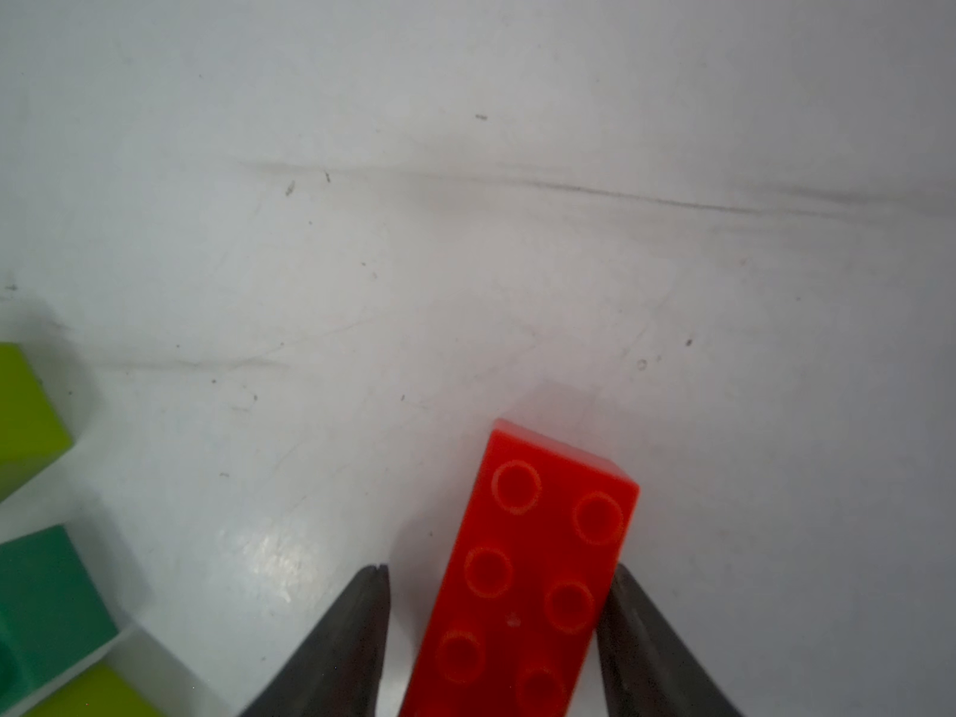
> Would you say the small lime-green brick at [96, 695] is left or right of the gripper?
Left for the small lime-green brick at [96, 695].
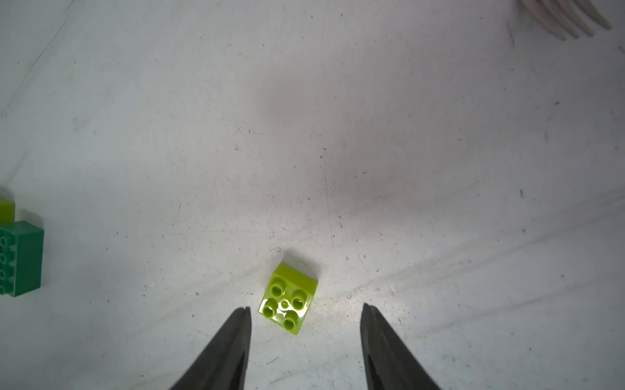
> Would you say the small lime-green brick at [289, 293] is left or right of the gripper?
Left for the small lime-green brick at [289, 293].
